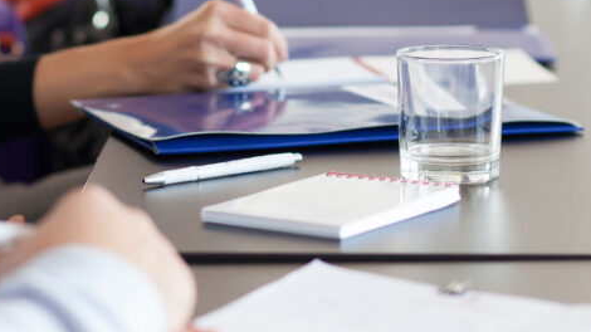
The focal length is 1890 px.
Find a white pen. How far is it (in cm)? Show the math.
Pixel: (223, 169)
Endpoints: (143, 181), (302, 157)
Span in the image = sqrt((302 - 143)**2 + (181 - 157)**2) = 161 px
True span ~ 10.7 cm
Depth = focal length * true span / span in the image = 1890 * 10.7 / 161 = 125.6 cm
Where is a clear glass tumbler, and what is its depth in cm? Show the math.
Pixel: (450, 112)
Endpoints: (448, 45), (452, 182)
Span in the image = sqrt((452 - 448)**2 + (182 - 45)**2) = 137 px
True span ~ 9.1 cm
Depth = focal length * true span / span in the image = 1890 * 9.1 / 137 = 125.5 cm
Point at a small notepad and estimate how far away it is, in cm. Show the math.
Pixel: (332, 205)
Endpoints: (201, 215), (458, 195)
Span in the image = sqrt((458 - 201)**2 + (215 - 195)**2) = 258 px
True span ~ 16.0 cm
Depth = focal length * true span / span in the image = 1890 * 16.0 / 258 = 117.2 cm
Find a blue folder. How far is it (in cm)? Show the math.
Pixel: (274, 118)
Endpoints: (74, 103), (580, 126)
Span in the image = sqrt((580 - 74)**2 + (126 - 103)**2) = 507 px
True span ~ 36.6 cm
Depth = focal length * true span / span in the image = 1890 * 36.6 / 507 = 136.4 cm
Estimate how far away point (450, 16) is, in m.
1.853
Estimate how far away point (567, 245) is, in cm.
112.0
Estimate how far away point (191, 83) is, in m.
1.510
